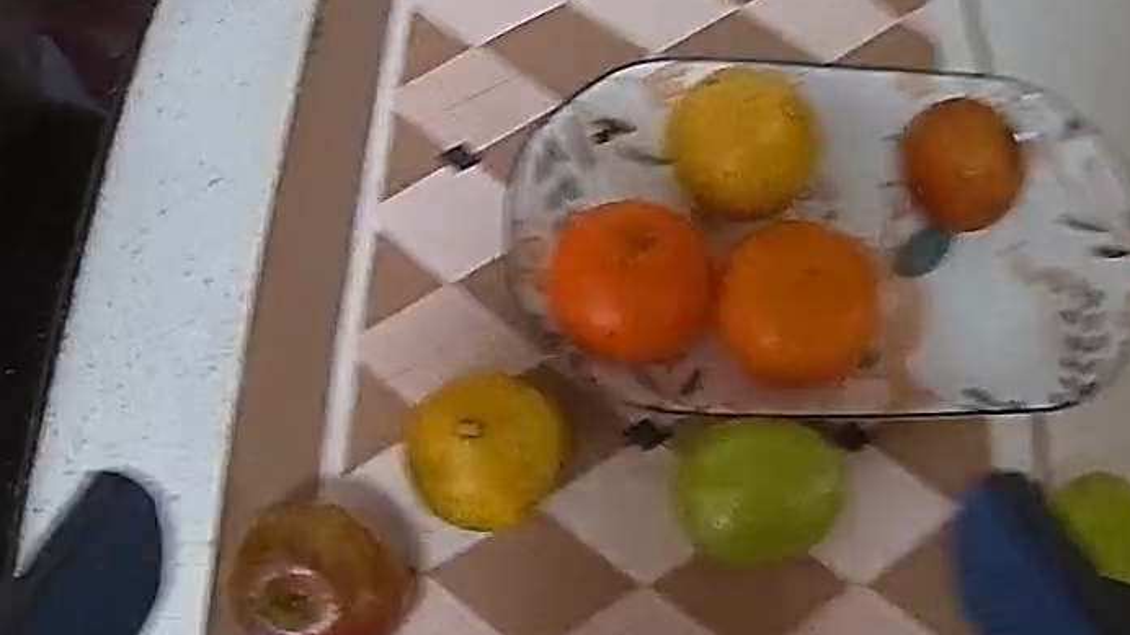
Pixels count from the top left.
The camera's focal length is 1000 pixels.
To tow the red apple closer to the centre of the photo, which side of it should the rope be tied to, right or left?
Right.

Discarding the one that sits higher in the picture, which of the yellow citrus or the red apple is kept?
The red apple.

